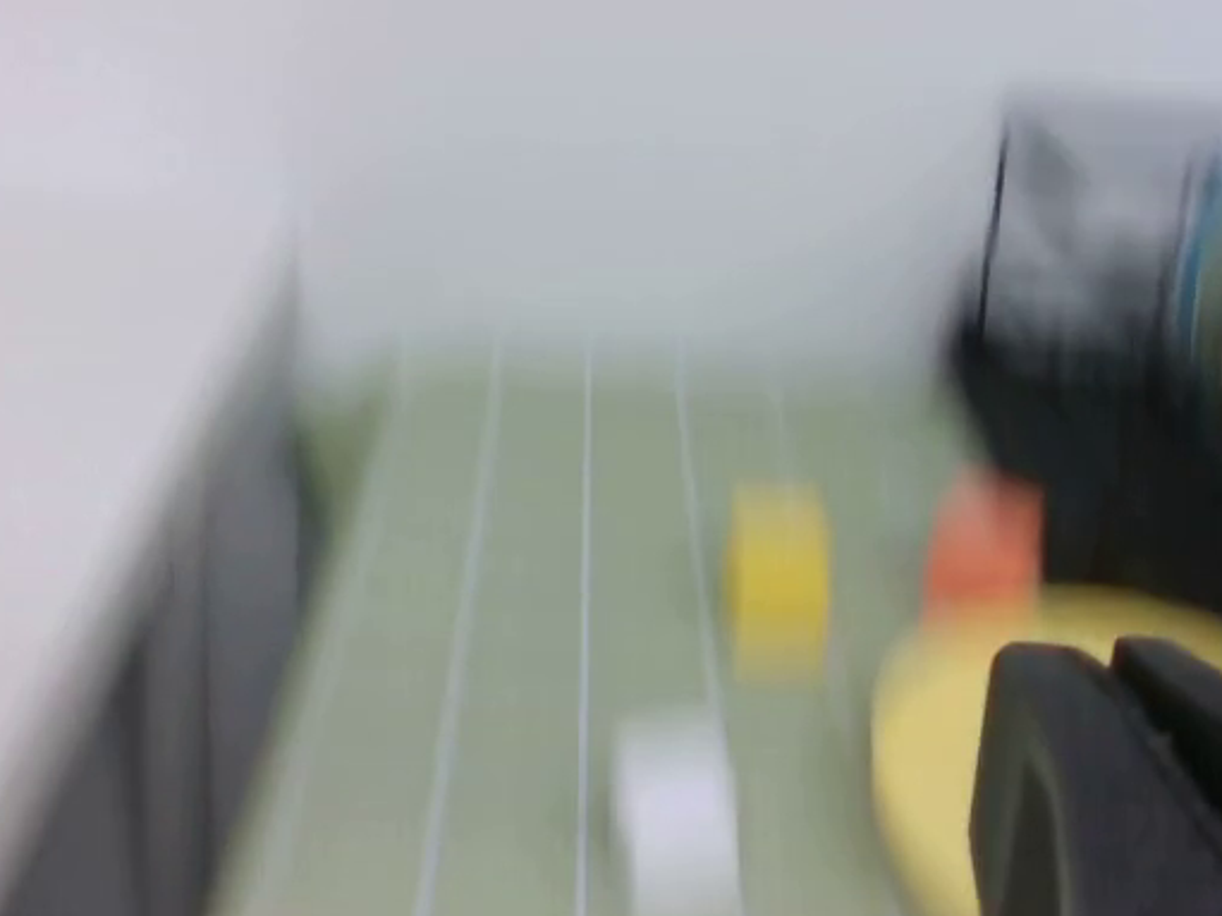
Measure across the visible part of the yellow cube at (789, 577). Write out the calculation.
True size ~ 4.1 cm
Endpoints: (725, 577), (828, 577)
Size in pixels = 828 - 725 = 103 px
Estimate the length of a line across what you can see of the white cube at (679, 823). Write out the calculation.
True size ~ 3.8 cm
Endpoints: (616, 827), (735, 820)
Size in pixels = sqrt((735 - 616)**2 + (827 - 820)**2) = 119 px
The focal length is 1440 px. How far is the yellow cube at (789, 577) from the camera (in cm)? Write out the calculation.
Distance from the camera = focal length * true size / size in pixels = 1440 * 4.1 / 103 = 57.3 cm
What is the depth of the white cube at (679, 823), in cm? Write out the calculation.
Distance from the camera = focal length * true size / size in pixels = 1440 * 3.8 / 119 = 46.0 cm
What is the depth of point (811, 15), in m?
0.785
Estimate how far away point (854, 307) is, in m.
0.867
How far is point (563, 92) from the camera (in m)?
0.815
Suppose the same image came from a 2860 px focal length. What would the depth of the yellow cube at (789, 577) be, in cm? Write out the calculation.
Distance from the camera = focal length * true size / size in pixels = 2860 * 4.1 / 103 = 113.8 cm
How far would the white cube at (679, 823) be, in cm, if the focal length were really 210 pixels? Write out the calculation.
Distance from the camera = focal length * true size / size in pixels = 210 * 3.8 / 119 = 6.7 cm
